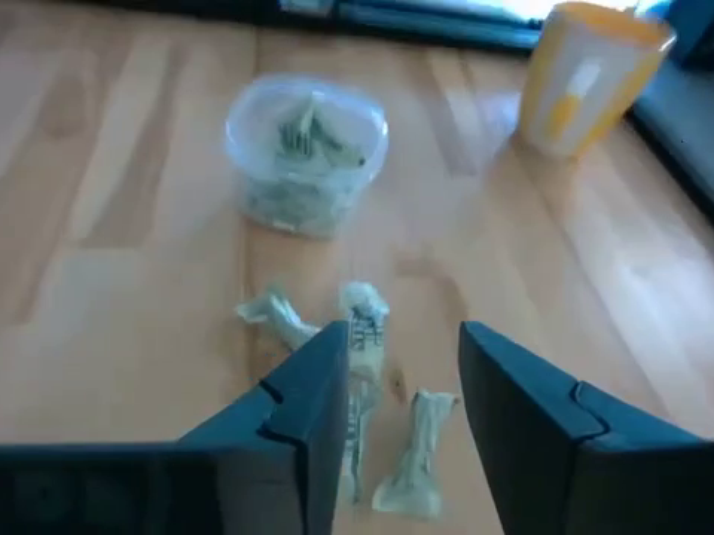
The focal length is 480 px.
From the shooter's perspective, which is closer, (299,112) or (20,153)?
(299,112)

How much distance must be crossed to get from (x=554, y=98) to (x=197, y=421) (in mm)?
319

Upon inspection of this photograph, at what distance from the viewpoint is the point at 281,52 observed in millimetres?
435

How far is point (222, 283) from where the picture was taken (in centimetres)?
25.9

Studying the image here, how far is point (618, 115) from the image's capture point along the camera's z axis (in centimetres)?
36.1

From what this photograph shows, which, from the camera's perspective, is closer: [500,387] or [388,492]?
[500,387]

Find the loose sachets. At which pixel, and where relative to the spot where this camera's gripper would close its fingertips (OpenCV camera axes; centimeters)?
[360,349], offset (-1.1, 2.1, 12.1)

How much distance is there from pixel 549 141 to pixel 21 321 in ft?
1.204

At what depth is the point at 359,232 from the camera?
0.302 meters

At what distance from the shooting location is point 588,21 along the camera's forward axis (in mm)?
356

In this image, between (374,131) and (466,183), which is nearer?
(374,131)

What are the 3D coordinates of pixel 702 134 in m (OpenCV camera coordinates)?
(1.627, -0.626, 2.219)

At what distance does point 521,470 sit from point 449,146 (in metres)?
0.336

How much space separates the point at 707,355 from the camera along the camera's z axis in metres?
0.283

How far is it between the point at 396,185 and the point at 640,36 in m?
0.209

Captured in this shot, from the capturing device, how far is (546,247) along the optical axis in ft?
1.061

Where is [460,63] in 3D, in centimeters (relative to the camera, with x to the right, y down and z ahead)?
(10.5, -20.7, 48.6)

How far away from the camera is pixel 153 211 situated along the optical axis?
0.284 m
